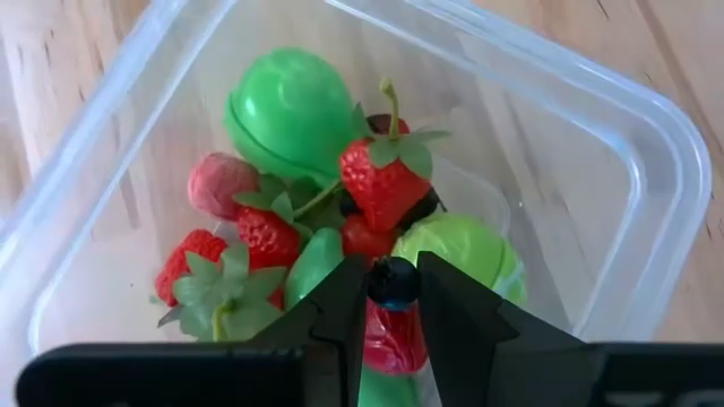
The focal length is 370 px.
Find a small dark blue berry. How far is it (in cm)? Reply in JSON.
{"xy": [394, 280], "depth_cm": 9.3}
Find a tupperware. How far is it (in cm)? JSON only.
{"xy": [634, 102], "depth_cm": 17.3}
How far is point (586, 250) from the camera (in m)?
0.17
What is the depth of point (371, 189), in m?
0.13
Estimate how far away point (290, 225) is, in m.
0.14
